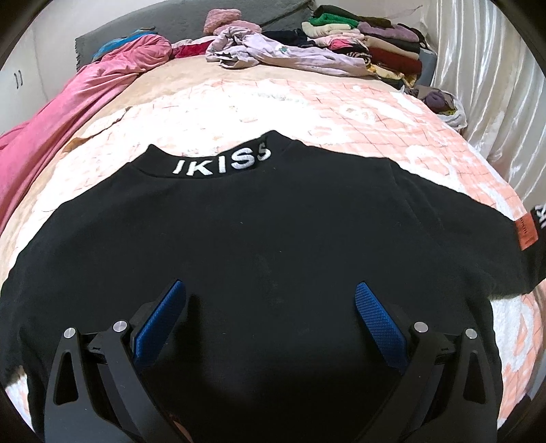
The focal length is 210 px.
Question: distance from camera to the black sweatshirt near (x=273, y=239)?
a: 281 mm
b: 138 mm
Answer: b

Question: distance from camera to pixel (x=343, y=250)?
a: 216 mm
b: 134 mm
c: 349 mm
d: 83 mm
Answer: b

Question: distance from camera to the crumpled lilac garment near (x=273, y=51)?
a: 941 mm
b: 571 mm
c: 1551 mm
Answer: b

